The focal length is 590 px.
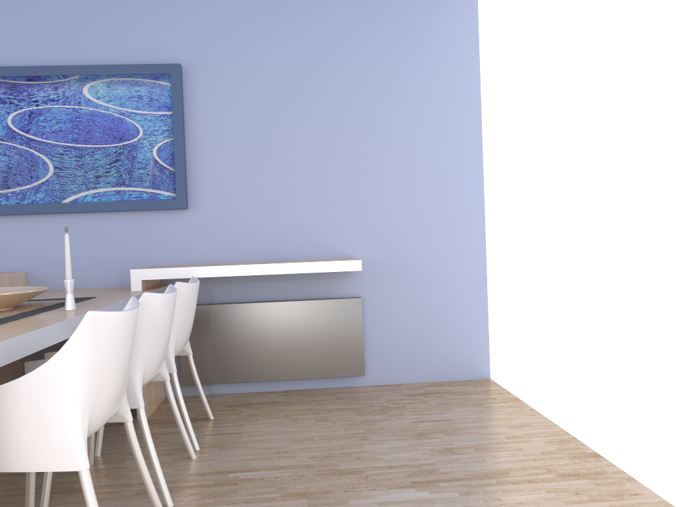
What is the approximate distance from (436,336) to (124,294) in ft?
6.44

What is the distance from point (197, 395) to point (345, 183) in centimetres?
166

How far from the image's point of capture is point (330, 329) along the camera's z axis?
373 cm

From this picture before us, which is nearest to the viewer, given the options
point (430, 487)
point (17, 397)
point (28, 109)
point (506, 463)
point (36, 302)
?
point (17, 397)

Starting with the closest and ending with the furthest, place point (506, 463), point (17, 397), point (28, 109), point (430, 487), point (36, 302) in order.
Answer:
1. point (17, 397)
2. point (430, 487)
3. point (506, 463)
4. point (36, 302)
5. point (28, 109)

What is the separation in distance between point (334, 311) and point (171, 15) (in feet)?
7.01

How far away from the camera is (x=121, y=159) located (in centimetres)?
363

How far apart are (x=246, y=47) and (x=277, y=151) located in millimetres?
686

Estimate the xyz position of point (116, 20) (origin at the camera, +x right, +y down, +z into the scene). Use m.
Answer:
(-1.39, -1.46, 3.67)

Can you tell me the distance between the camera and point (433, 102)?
3834mm

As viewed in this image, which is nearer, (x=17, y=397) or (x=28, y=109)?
(x=17, y=397)

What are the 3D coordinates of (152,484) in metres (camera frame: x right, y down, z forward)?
(-0.64, 0.80, 2.03)

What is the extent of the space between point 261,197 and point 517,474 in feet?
7.38

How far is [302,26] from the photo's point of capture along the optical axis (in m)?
3.76

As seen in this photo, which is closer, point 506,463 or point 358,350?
point 506,463

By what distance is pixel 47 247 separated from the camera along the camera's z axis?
144 inches

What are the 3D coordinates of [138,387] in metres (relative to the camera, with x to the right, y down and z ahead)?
(-0.74, 0.50, 2.18)

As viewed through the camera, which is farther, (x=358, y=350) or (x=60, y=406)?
(x=358, y=350)

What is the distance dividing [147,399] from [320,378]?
1089 mm

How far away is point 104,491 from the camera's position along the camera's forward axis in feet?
7.60

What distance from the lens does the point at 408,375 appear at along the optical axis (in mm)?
3854

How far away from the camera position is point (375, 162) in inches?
150

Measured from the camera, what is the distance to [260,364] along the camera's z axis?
12.1ft
